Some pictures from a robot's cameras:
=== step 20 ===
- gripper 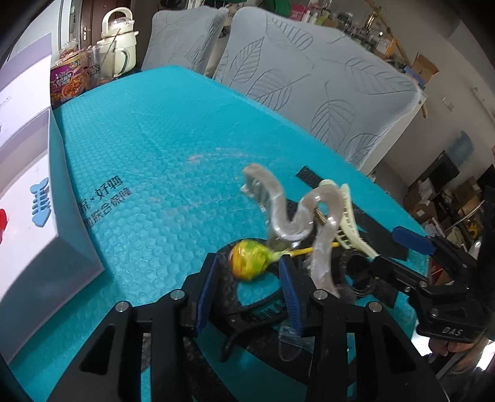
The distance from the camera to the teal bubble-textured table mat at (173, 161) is 17.4 cm.
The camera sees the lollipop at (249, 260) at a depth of 11.6 cm.
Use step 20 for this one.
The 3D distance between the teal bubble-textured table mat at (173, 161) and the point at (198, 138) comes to 4.4 cm.
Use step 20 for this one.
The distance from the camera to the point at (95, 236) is 11.6 cm.
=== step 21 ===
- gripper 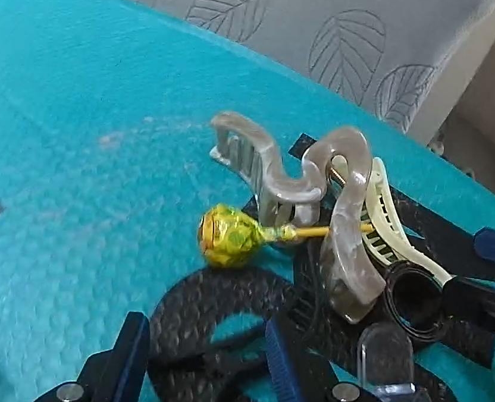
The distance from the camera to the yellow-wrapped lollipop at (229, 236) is 15.0 cm.
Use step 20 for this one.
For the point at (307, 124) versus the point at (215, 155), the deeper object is the point at (307, 124).
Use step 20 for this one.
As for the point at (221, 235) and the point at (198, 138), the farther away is the point at (198, 138).
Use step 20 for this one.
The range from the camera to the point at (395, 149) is 160.1 cm.
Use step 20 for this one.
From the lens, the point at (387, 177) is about 164.0 cm away.
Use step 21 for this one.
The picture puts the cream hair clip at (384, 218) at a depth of 18.4 cm.
